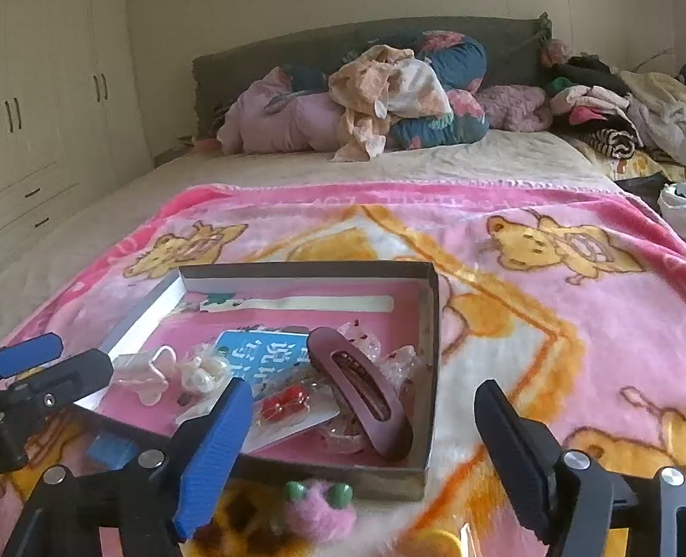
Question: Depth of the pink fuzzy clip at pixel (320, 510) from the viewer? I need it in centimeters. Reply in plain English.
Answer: The pink fuzzy clip at pixel (320, 510) sits about 15.6 centimetres away.

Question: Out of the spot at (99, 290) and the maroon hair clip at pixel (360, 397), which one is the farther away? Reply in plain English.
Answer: My answer is the spot at (99, 290).

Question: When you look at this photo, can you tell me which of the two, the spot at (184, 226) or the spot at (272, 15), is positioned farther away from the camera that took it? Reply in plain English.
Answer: Farther: the spot at (272, 15)

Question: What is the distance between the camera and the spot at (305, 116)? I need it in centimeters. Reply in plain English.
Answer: It's roughly 118.9 centimetres from the lens.

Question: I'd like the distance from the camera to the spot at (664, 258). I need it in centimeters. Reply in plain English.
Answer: Roughly 32.3 centimetres.

